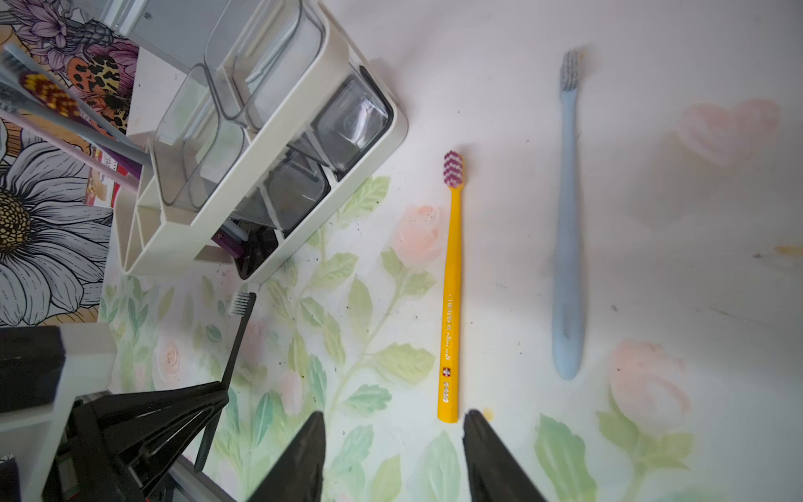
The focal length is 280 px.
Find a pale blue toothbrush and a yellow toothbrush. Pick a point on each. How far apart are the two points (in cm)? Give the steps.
Pale blue toothbrush: pixel (567, 298), depth ≈ 17.2 cm
Yellow toothbrush: pixel (453, 161), depth ≈ 19.9 cm
Gap across the image ≈ 10.9 cm
Depth gap = 19.9 - 17.2 = 2.7 cm
Straight-line distance = sqrt(gap across the image^2 + depth gap^2) = sqrt(10.9^2 + 2.7^2) = 11.2 cm
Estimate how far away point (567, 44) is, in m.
0.187
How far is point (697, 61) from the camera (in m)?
0.155
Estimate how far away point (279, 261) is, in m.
0.294
